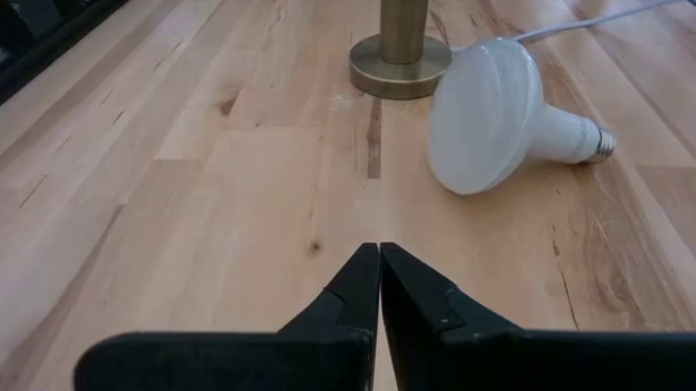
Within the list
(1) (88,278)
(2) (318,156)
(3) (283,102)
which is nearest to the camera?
(1) (88,278)

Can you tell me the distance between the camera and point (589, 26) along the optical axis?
0.403 m

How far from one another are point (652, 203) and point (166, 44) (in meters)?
0.479

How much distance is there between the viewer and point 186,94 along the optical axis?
13.57 inches

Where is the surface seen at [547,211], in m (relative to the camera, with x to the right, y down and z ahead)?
(0.128, 0.011, 0.234)

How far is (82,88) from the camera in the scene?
0.361 m

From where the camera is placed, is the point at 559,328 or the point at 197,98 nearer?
the point at 559,328

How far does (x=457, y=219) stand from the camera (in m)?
0.233

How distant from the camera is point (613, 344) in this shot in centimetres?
3.5

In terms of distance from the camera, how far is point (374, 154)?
27.8 cm

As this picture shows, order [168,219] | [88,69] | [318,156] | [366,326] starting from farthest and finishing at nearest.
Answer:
[88,69] > [318,156] > [168,219] > [366,326]

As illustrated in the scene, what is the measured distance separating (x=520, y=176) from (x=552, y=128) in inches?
1.90

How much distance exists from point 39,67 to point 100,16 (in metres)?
0.130

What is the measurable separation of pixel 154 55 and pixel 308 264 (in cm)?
32.8

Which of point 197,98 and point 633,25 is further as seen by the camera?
point 633,25

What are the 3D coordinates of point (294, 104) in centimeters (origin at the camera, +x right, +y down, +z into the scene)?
(-4.7, -8.1, 32.6)

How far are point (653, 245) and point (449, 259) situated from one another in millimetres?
121

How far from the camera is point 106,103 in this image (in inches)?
13.45

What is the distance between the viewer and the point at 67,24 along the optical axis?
0.441 m

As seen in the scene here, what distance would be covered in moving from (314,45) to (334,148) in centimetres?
17.3

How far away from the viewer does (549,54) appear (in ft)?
1.201

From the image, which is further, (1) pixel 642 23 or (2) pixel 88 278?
(1) pixel 642 23

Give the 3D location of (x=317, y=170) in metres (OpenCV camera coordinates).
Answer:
(-0.022, -0.019, 0.269)
